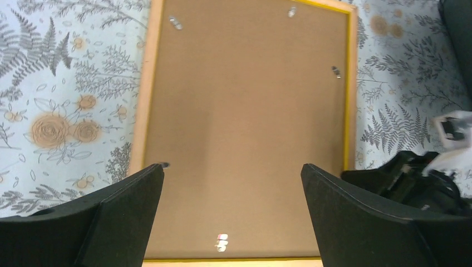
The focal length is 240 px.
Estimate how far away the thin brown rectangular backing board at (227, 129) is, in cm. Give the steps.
Physical size ≈ 34.2 cm
Edge pixels: (134, 129), (354, 129)
Size in pixels = 354 − 134 = 220 px
Distance = focal length × physical size / size in pixels = 240 × 34.2 / 220 = 37.3 cm
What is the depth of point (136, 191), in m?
0.107
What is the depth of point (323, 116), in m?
0.390
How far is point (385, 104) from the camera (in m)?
0.431
